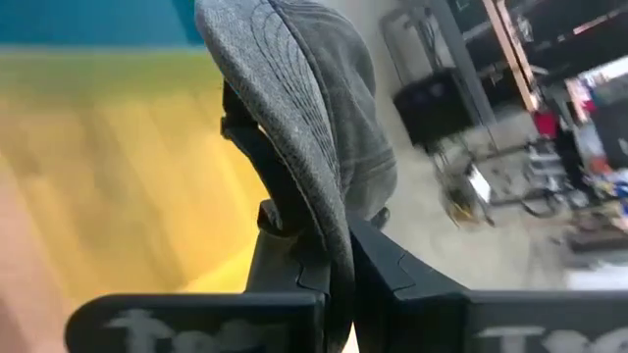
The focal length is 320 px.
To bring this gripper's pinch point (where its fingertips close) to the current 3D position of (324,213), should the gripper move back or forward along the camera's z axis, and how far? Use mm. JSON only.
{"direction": "back", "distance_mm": 31}

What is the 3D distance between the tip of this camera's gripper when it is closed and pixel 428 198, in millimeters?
2557

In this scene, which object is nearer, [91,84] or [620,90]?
[91,84]

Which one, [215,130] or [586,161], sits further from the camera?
[586,161]

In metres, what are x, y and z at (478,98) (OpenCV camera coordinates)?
(1.324, -0.626, 2.526)

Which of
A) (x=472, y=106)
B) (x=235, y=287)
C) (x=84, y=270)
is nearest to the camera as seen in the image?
(x=84, y=270)

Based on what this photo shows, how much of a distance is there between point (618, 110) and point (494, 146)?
1.15 meters

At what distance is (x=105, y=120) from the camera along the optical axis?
26.0 centimetres

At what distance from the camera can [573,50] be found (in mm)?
2727

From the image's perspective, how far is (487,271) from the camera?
286.9 cm

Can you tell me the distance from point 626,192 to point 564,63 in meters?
1.69

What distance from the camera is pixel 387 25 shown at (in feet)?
8.80

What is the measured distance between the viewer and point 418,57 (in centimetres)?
270.0

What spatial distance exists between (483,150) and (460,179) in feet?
1.90

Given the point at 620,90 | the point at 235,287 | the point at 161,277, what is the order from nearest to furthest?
the point at 161,277, the point at 235,287, the point at 620,90

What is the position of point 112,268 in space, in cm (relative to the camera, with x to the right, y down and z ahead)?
(-15.0, 6.9, 23.8)

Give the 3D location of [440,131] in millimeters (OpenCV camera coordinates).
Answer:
(999, -353, 2486)

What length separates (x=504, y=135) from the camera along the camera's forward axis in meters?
3.54

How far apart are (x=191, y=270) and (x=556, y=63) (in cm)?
358.5

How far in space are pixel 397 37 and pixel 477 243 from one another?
194.8cm

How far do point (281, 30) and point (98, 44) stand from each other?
0.25m

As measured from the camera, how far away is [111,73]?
271 mm

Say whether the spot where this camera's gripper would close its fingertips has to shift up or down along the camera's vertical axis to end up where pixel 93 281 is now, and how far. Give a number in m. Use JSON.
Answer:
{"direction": "down", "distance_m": 0.057}

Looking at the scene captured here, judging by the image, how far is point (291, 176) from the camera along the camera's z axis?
79 millimetres

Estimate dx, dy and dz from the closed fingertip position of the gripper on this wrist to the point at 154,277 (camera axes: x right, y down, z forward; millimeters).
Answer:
(-138, 62, 147)

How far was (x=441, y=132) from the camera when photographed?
2482 millimetres

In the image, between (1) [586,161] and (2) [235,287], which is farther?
(1) [586,161]
